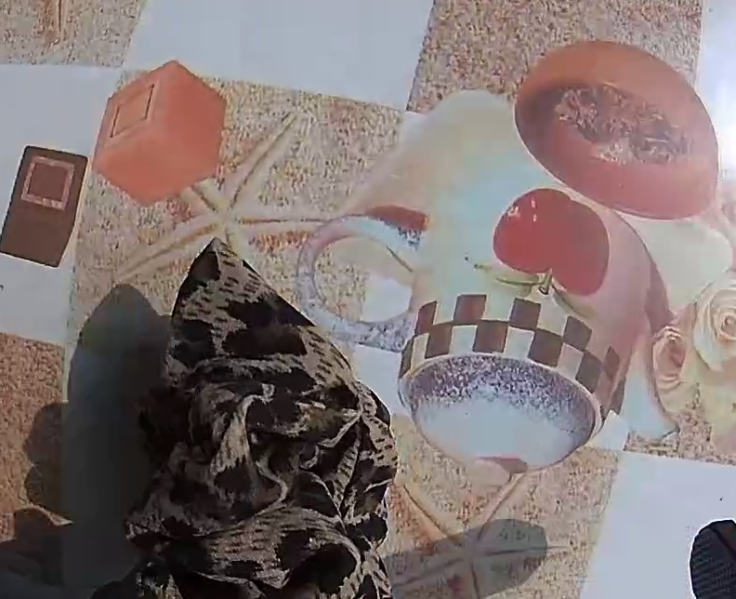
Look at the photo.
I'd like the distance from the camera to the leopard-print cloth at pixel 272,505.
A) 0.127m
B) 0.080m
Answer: B)
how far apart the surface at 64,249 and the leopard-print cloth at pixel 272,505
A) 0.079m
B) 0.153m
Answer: A)
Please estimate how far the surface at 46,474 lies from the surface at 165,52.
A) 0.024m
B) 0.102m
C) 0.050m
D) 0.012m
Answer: B)
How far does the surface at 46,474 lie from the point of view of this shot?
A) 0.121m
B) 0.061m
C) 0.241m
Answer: A)
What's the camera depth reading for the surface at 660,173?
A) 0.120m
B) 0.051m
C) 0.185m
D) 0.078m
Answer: A)
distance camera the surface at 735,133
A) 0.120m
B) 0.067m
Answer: A)
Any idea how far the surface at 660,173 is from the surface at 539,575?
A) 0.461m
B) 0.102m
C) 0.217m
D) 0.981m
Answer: B)
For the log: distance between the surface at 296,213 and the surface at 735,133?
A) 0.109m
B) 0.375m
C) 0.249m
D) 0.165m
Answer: A)
